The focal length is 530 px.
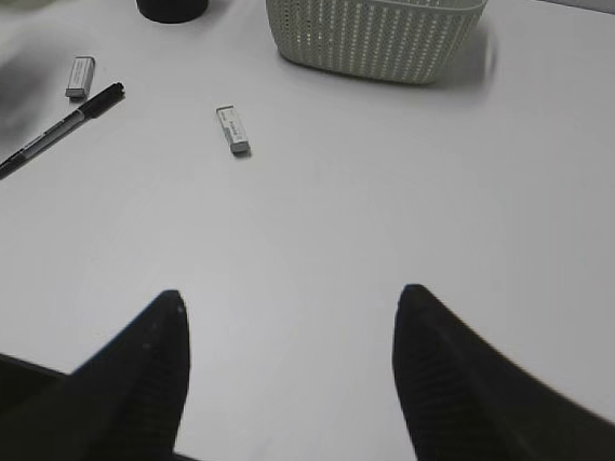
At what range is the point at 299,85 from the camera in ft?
1.685

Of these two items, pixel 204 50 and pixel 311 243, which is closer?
pixel 311 243

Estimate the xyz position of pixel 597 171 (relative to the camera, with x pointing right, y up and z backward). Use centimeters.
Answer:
(25.1, 5.2, -46.6)

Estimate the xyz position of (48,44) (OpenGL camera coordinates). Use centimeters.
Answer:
(-25.9, 18.6, -52.8)

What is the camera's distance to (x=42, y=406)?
0.243ft

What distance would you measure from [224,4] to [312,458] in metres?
0.479

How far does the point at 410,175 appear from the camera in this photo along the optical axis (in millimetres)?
452

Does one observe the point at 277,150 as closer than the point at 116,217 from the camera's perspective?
No

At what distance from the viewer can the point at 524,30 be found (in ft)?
1.916

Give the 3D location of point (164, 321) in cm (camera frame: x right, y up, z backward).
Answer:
(-2.7, -1.7, -10.0)

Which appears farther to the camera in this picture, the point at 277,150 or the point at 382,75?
the point at 382,75

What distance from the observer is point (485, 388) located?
80 millimetres

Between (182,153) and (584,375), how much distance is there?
345 millimetres

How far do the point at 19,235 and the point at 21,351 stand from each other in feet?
0.309

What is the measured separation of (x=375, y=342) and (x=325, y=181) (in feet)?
0.478

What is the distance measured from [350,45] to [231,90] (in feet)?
0.390

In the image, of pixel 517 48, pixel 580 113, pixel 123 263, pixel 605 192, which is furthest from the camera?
pixel 517 48

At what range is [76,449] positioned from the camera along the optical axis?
2.50 inches

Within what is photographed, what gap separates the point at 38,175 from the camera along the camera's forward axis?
16.96 inches

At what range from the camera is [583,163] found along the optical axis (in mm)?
470

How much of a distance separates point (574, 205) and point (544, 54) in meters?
0.205

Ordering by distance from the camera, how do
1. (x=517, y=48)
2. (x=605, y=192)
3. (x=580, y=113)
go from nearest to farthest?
(x=605, y=192), (x=580, y=113), (x=517, y=48)

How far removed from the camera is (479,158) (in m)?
0.469
